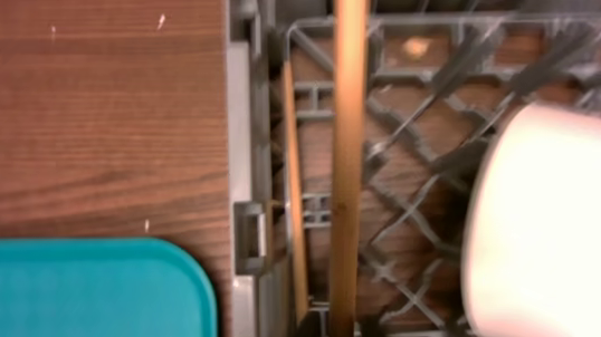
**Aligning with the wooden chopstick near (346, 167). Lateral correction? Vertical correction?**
0.002 meters right; 0.042 meters up

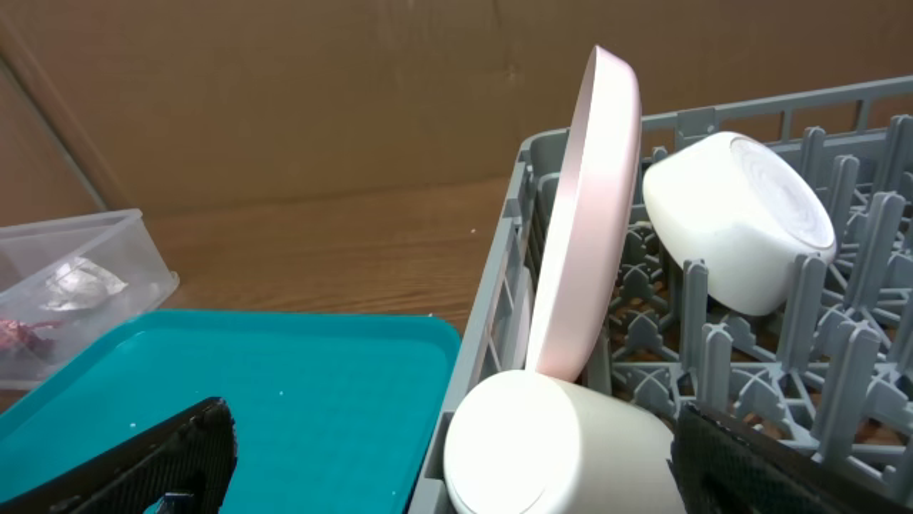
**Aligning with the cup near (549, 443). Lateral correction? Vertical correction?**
0.032 meters right; 0.048 meters down

